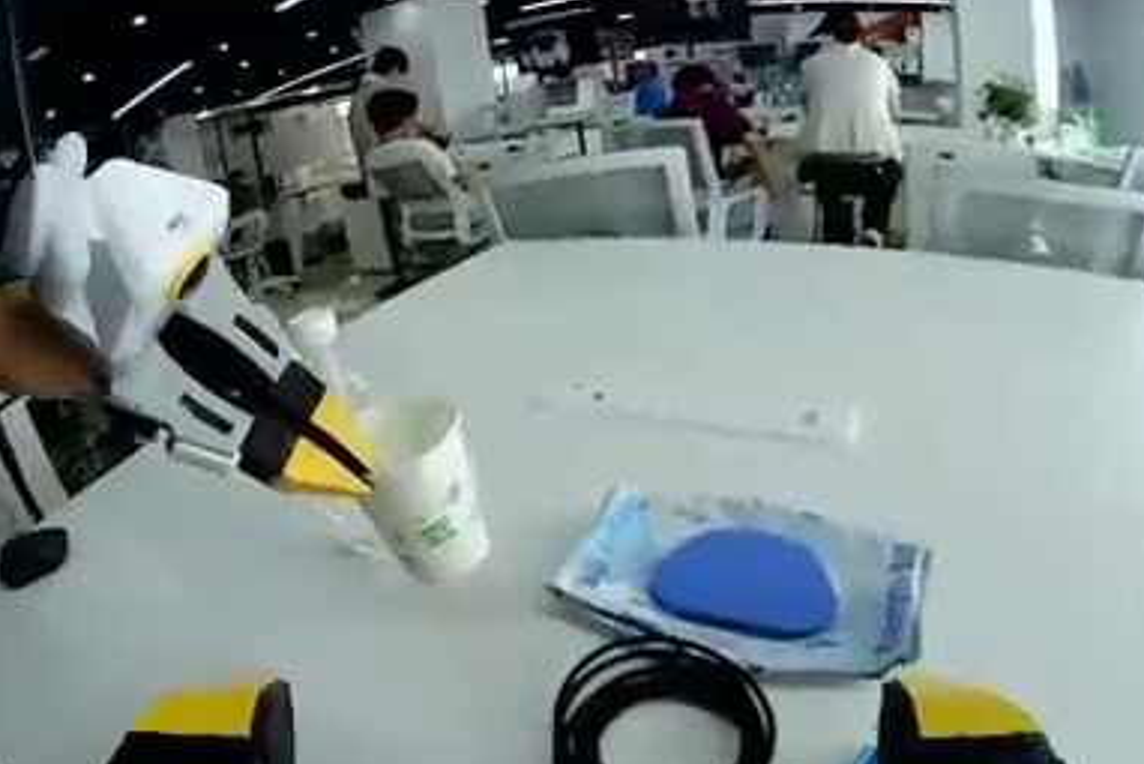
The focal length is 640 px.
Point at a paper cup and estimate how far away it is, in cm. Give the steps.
Location: (420, 501)
Opposite edges: (364, 506), (475, 481)
Apparent size = √((475 - 364)² + (506 - 481)²) = 114 px
Real size ≈ 6.0 cm
Depth = focal length × real size / apparent size = 640 × 6.0 / 114 = 33.7 cm
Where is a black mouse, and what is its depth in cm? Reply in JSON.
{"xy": [43, 546], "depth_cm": 46.8}
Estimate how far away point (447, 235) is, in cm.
309.0
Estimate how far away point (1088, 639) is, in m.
0.263
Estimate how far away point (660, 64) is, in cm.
313.1
